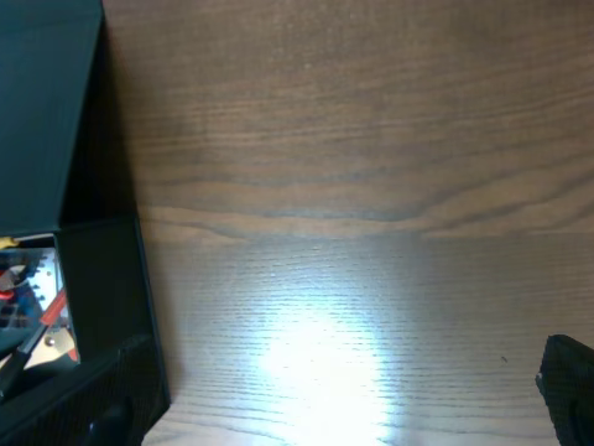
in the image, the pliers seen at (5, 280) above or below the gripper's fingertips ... Above.
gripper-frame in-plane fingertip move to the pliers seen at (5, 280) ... 30 cm to the left, then 12 cm down.
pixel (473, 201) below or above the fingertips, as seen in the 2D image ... Above.
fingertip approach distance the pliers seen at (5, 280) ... 22 cm.
